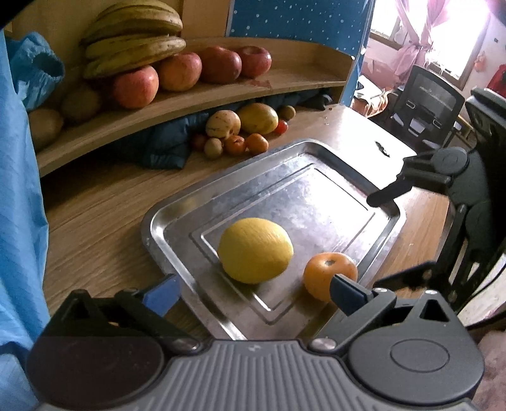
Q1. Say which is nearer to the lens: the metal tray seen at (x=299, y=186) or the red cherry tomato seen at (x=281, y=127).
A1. Going with the metal tray.

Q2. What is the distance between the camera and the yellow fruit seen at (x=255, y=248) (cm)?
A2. Somewhere near 17.7 cm.

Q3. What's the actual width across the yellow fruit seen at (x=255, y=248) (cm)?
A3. Around 6.0 cm, I'd say.

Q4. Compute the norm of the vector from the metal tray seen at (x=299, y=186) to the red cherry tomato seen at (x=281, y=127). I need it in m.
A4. 0.127 m

